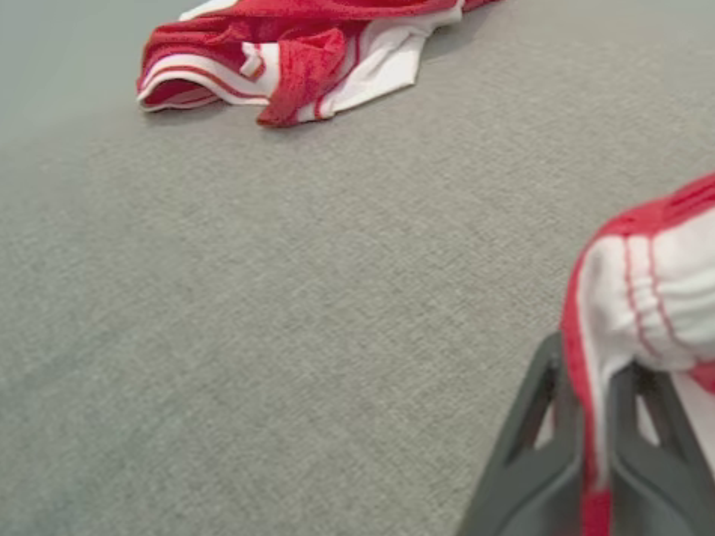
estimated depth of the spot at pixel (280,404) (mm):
244
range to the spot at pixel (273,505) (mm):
217
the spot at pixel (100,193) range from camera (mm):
382
